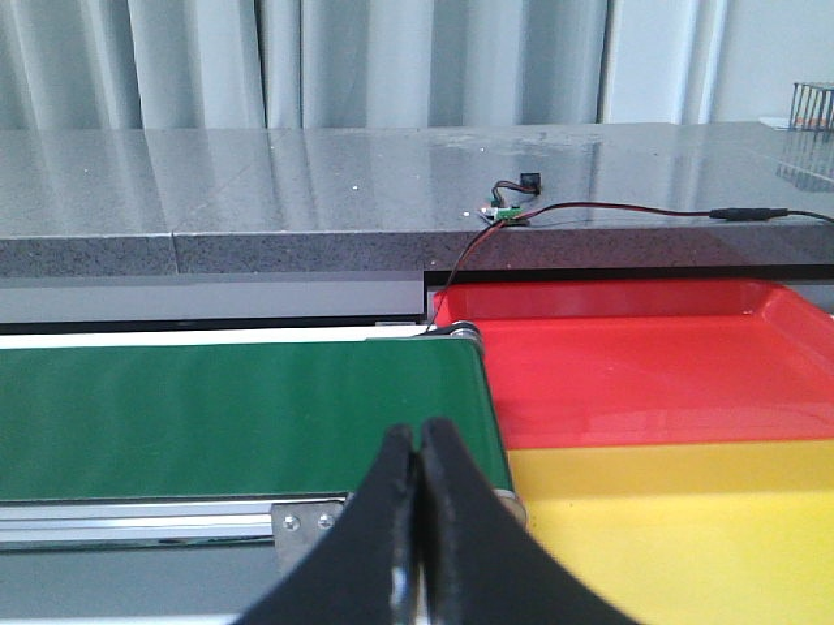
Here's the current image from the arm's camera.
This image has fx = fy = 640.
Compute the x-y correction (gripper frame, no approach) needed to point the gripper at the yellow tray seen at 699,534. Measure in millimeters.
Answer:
154 millimeters to the right, then 178 millimeters down.
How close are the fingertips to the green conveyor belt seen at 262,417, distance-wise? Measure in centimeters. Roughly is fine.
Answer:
25 centimeters.
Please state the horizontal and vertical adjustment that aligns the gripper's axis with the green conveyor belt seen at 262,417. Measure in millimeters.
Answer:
86 millimeters to the left, then 113 millimeters down.
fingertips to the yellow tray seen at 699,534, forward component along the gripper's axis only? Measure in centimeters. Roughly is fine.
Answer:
19 centimeters.
